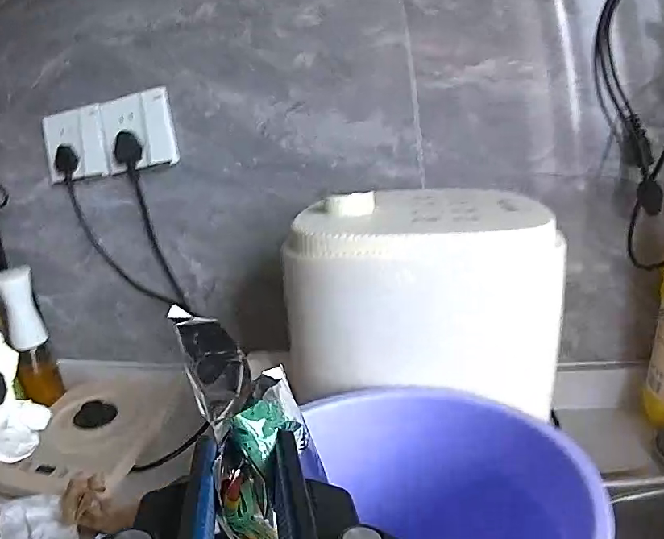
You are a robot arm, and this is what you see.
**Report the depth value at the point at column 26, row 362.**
The camera is 550 mm from the point at column 26, row 362.

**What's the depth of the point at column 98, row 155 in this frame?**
Around 524 mm.

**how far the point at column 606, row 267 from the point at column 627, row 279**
My estimate is 32 mm.

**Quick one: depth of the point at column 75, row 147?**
Approximately 525 mm.

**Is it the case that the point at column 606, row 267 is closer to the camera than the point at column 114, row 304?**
yes

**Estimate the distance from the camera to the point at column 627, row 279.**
Somewhere near 490 mm.

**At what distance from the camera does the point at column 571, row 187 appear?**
About 477 mm.

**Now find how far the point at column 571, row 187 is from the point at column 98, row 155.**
Estimated: 527 mm.

